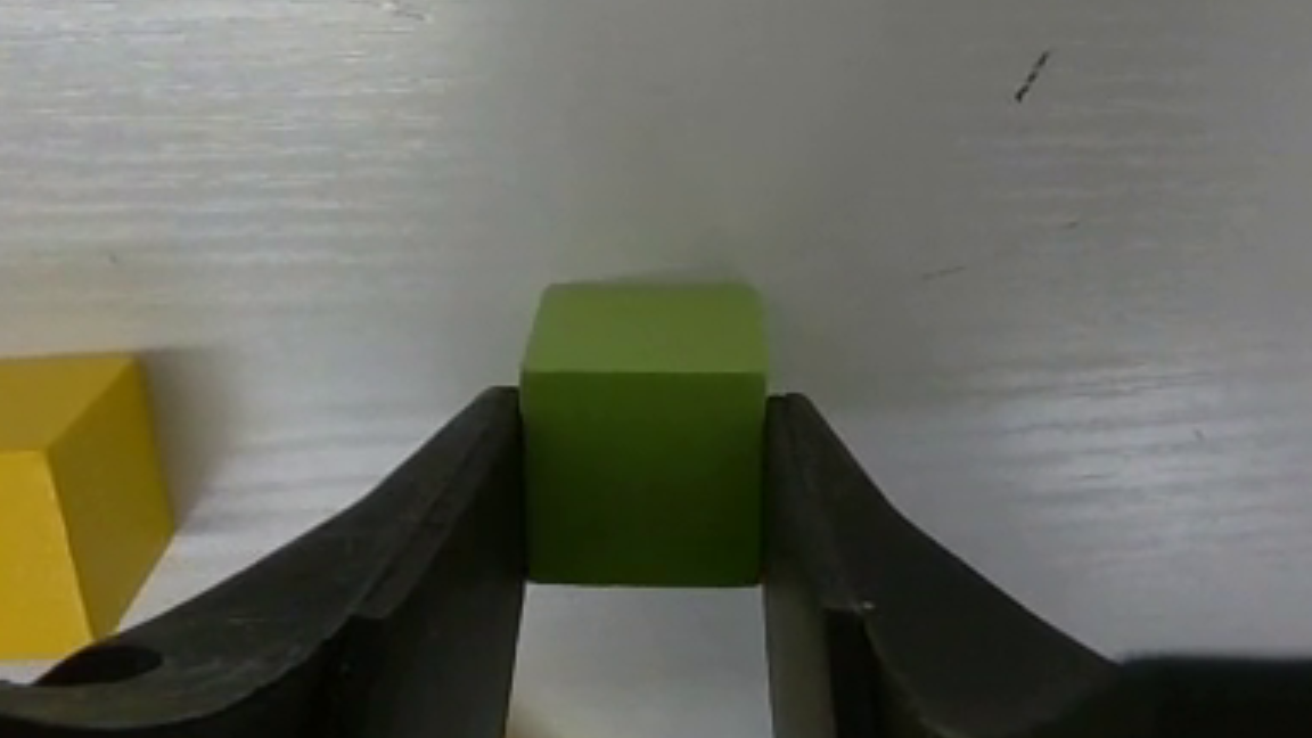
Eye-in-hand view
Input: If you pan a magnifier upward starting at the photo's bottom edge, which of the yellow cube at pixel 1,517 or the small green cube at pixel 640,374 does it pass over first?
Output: The yellow cube.
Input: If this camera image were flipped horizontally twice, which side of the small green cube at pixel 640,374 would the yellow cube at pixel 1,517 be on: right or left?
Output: Left.
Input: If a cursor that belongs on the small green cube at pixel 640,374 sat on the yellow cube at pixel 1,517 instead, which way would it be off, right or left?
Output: Left.
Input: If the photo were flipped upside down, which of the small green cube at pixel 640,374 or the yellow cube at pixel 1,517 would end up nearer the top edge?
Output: The yellow cube.
